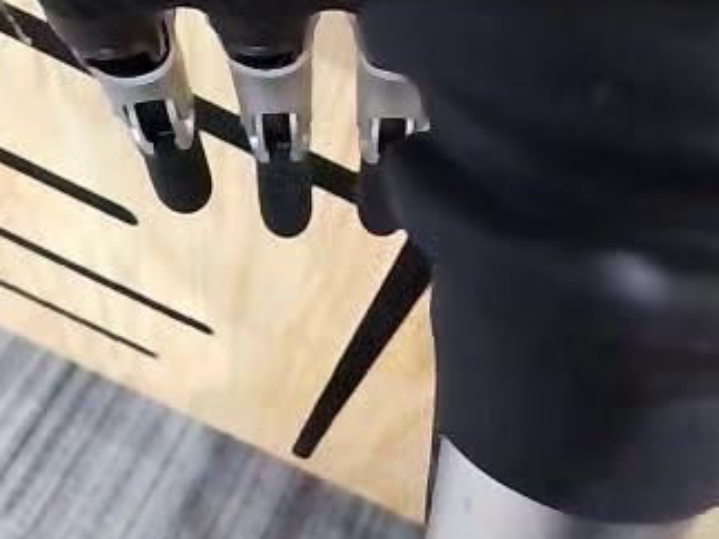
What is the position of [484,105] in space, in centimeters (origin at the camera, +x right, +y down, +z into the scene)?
(1.0, -1.3, 5.8)

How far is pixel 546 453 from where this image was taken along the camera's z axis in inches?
2.70

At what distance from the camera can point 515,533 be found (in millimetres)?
75

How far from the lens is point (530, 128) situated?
0.181ft

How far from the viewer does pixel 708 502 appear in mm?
71

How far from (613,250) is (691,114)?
12 mm

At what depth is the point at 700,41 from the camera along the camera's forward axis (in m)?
0.048

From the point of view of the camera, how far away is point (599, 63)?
5.0 cm

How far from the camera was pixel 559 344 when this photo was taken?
0.062 metres

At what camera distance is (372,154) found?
5.76 inches

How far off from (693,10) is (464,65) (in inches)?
0.65

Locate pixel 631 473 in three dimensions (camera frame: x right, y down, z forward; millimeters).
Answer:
(28, 21, 67)

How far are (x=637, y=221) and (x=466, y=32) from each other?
0.065 ft

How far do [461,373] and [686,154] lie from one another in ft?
0.104

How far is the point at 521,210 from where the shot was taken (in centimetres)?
5.9

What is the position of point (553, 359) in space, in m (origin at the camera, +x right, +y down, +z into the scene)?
(0.018, 0.009, 0.063)
